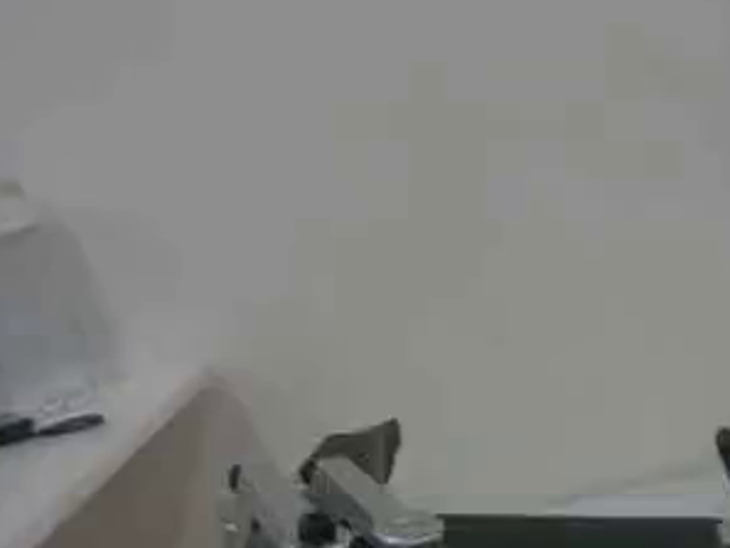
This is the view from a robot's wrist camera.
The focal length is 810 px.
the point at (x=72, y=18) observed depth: 74.6cm
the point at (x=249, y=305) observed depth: 77.0cm
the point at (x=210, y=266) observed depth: 77.0cm
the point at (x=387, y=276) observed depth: 73.5cm
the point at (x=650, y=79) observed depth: 64.4cm
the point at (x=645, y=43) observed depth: 63.8cm
